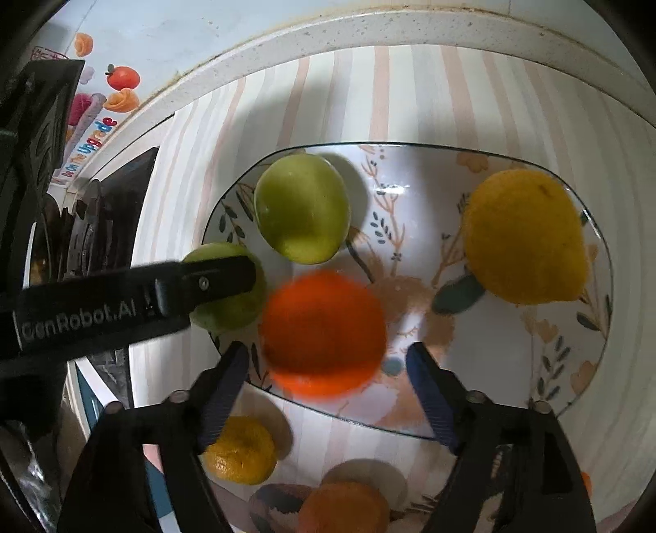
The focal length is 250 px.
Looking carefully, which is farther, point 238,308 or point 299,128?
point 299,128

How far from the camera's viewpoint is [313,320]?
0.306ft

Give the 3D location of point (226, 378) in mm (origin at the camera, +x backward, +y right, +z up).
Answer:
(-81, -36, -36)

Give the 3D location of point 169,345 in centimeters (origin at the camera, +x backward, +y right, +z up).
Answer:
(-22.6, -16.8, -7.2)

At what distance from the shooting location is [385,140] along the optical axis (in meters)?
0.16

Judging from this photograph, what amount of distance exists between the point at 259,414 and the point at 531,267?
205mm

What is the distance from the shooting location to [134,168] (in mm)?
293

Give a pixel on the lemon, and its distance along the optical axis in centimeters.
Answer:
(525, 238), 7.1 centimeters

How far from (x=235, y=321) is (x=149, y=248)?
22.1cm

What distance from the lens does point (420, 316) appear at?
0.14 meters

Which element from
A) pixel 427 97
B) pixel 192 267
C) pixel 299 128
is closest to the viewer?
pixel 192 267

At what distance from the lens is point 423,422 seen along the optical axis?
0.377 ft

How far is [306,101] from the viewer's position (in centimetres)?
18.3

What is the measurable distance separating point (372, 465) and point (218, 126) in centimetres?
34.5

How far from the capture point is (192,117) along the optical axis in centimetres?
24.7

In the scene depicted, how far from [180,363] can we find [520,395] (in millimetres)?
287

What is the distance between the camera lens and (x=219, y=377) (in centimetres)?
7.8

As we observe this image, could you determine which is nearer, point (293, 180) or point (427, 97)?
point (293, 180)
